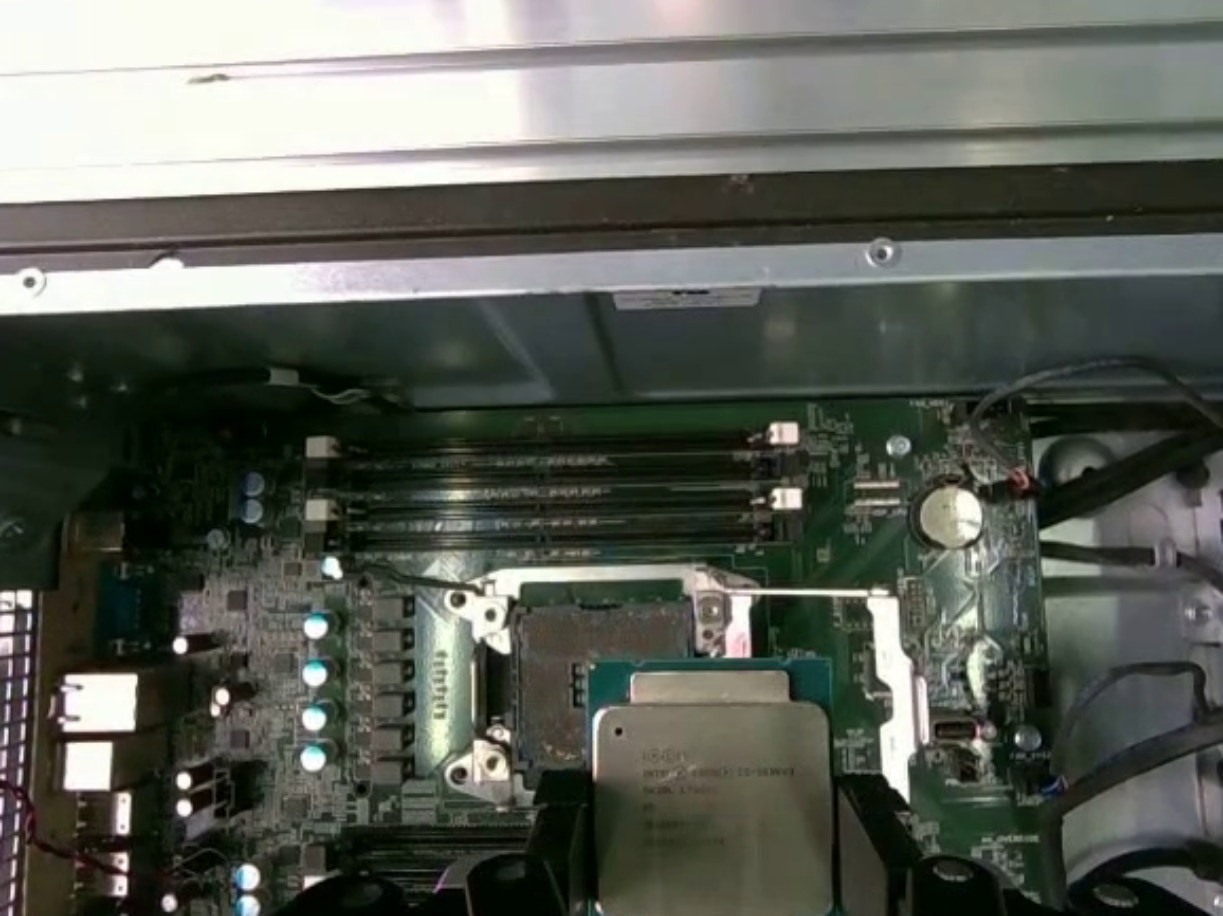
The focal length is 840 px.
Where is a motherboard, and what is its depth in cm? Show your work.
Position in the image: (390, 597)
Edge pixels: (160, 684), (1043, 629)
Span in pixels = √((1043 − 160)² + (684 − 629)²) = 885 px
True span ≈ 28.3 cm
Depth = focal length × true span / span in pixels = 840 × 28.3 / 885 = 26.9 cm
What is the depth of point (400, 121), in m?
0.321
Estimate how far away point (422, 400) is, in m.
0.280
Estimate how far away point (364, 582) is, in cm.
27.7
